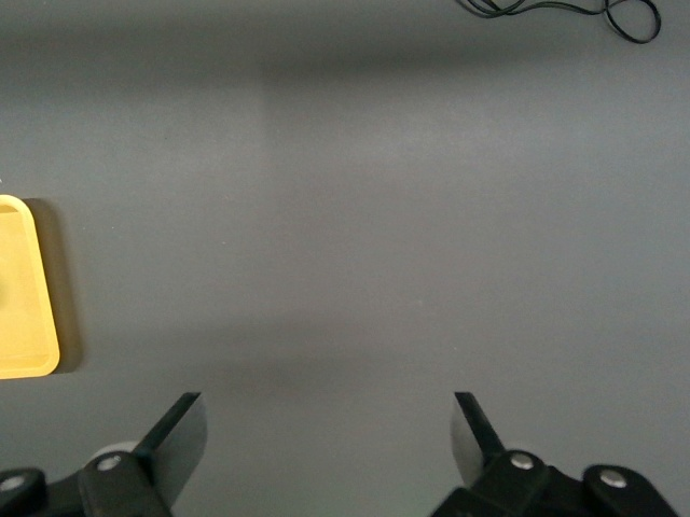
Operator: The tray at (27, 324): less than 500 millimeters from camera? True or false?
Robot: False.
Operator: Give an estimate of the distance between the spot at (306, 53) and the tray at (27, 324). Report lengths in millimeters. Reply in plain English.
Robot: I get 566 millimeters.
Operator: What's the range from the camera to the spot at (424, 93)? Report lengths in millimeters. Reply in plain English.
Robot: Depth: 546 millimeters.
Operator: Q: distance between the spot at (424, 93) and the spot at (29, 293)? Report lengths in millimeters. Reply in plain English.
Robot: It's about 633 millimeters.
